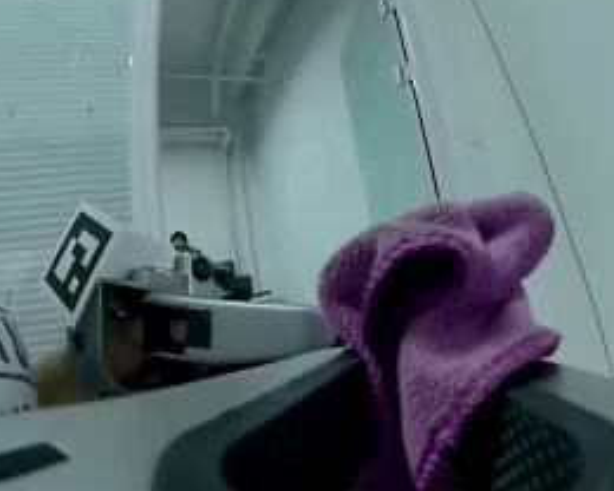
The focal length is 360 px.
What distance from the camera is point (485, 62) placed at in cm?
112.4

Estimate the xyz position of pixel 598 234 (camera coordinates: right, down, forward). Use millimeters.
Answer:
(884, 10, 871)

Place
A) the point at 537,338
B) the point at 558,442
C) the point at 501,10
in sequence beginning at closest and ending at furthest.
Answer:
the point at 558,442, the point at 537,338, the point at 501,10

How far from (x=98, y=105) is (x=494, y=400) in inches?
38.24

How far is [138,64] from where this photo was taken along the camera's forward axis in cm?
83.0

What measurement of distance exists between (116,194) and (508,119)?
1234mm

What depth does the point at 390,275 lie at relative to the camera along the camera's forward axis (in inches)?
3.61

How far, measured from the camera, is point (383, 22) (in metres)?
1.281

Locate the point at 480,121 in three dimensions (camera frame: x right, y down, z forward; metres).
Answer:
(0.662, -0.471, 1.209)

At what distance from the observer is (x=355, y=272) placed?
0.331 feet

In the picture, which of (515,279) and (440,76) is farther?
(440,76)

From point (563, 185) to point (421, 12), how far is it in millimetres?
917

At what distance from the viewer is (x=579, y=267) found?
0.952m

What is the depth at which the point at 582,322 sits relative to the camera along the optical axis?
976 millimetres

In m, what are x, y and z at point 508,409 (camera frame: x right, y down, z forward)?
(0.043, 0.040, 0.073)

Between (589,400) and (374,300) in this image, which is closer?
(589,400)

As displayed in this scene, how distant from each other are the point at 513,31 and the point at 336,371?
138.3cm

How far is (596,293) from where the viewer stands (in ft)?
2.990

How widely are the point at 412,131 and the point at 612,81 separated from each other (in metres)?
0.728

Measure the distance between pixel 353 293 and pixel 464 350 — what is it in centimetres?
3.4

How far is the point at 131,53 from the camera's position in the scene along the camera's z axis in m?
0.827

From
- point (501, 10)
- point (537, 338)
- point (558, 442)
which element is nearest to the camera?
point (558, 442)

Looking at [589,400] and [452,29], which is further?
[452,29]
